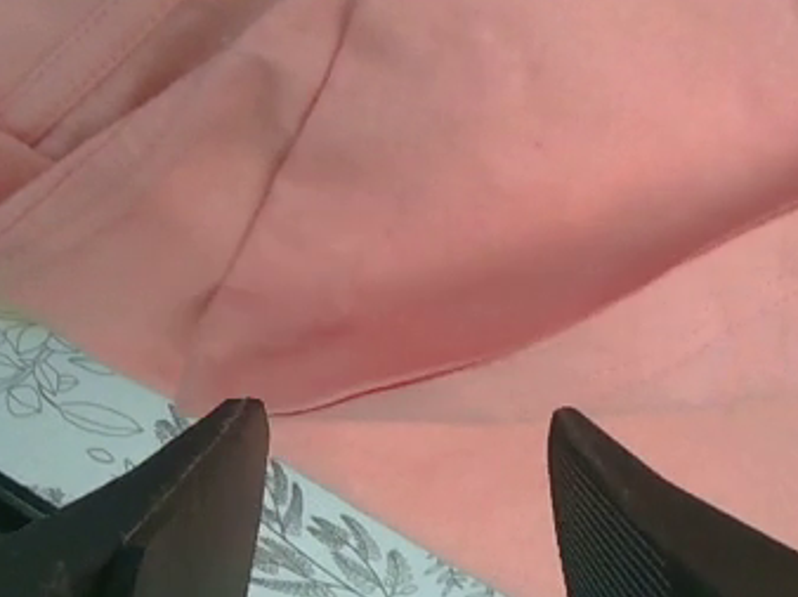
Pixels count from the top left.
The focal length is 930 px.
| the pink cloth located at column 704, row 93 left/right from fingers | right 7 centimeters |
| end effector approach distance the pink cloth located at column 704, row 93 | 9 centimeters |
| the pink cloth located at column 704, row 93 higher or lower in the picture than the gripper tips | higher |
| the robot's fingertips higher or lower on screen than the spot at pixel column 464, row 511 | higher |
